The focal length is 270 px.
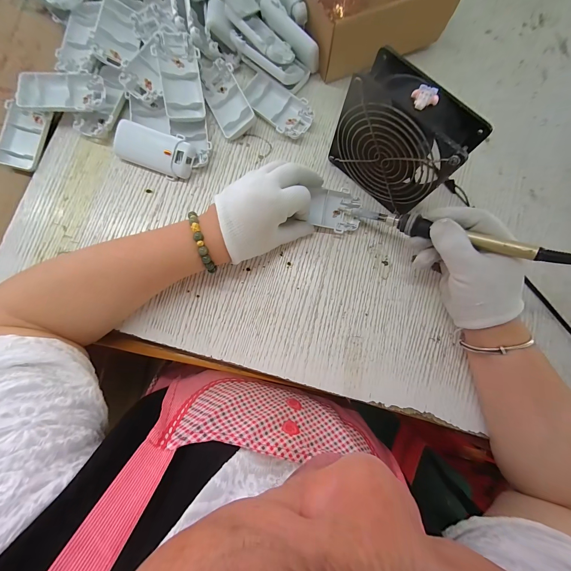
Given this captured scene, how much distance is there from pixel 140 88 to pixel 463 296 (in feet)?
1.423

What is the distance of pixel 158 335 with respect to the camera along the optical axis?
0.987 feet

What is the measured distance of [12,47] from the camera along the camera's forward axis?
353mm

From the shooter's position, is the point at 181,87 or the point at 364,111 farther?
the point at 181,87

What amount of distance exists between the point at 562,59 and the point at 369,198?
12.82 inches

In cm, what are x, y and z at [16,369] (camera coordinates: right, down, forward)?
(-20.0, 6.3, 19.7)

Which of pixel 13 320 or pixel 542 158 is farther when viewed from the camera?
pixel 542 158

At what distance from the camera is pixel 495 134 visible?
340mm

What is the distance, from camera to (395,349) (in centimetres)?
30.6

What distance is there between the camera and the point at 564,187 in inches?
12.99

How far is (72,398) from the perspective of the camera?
209 mm

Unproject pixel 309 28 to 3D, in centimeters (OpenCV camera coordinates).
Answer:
(2.9, -31.1, 32.2)

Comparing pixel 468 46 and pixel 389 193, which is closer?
pixel 389 193

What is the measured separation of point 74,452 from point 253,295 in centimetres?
19.7

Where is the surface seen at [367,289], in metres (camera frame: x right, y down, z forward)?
(0.097, 0.004, 0.315)

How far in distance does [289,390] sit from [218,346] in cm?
9.6

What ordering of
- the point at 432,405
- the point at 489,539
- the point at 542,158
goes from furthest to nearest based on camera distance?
1. the point at 542,158
2. the point at 432,405
3. the point at 489,539

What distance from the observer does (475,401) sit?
0.978ft

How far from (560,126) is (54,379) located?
61.4cm

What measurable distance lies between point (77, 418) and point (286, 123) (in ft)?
1.228

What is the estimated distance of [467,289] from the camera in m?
0.250

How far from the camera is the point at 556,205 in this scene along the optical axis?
32.8 cm

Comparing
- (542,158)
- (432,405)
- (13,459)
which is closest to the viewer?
(13,459)
